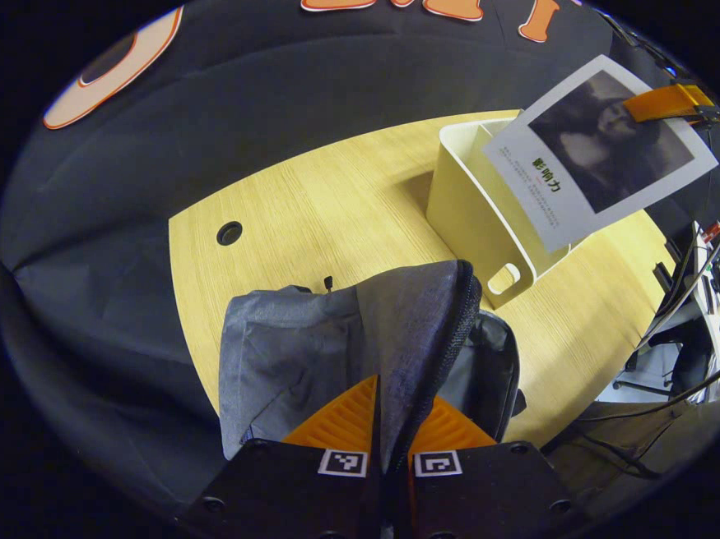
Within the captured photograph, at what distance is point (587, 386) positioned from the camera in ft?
0.988

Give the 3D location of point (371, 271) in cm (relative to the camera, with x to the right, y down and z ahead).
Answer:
(1.8, 0.4, 42.4)

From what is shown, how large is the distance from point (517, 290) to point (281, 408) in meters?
0.352

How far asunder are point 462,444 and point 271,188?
58.2cm

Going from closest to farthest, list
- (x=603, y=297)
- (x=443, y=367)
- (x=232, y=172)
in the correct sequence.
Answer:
(x=443, y=367)
(x=603, y=297)
(x=232, y=172)

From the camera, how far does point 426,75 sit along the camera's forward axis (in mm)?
413

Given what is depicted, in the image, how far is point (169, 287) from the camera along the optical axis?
0.492 metres

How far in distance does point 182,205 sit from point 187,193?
0.045 metres

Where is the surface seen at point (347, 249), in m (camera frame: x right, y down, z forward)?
(-0.021, -0.039, 0.447)

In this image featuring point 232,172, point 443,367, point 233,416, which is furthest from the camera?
point 232,172

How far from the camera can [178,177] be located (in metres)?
0.430

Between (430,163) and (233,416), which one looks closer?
(233,416)

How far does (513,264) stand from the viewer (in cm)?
27.8

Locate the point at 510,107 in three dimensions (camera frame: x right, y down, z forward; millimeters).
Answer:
(455, -589, 575)

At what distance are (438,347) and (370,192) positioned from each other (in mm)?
447

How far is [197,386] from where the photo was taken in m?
0.665

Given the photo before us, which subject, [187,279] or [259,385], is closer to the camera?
[259,385]

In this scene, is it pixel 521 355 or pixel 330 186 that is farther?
pixel 330 186

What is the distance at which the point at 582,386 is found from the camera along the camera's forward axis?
0.304 m

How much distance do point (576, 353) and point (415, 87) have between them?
70.8 centimetres

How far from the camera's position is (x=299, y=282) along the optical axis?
1.398ft

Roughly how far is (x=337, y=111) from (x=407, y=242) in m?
0.357

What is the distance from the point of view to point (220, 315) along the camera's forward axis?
412 millimetres
